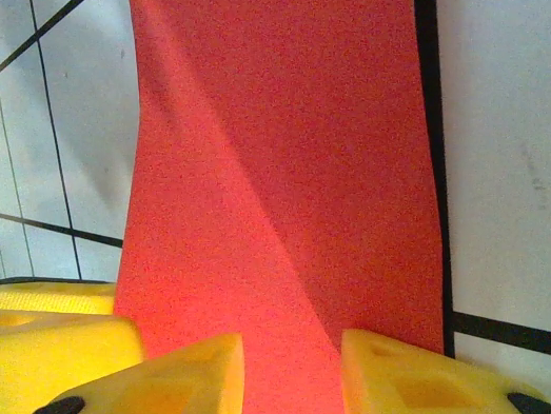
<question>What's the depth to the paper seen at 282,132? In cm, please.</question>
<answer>Roughly 9.4 centimeters.</answer>
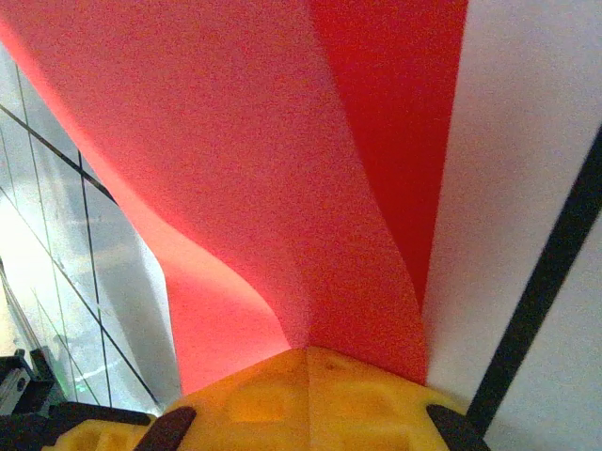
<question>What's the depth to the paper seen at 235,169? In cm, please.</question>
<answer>Roughly 8.8 centimeters.</answer>
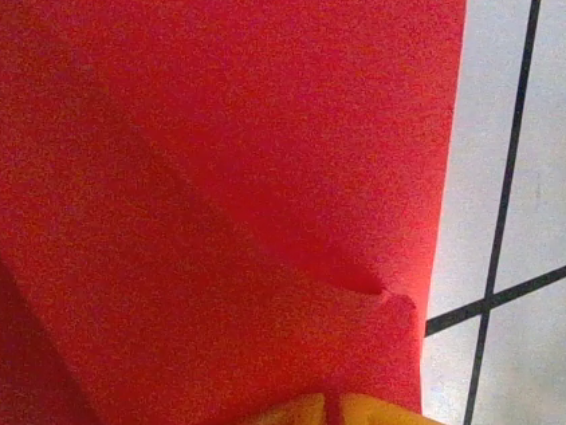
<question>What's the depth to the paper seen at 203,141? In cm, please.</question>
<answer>Roughly 6.7 centimeters.</answer>
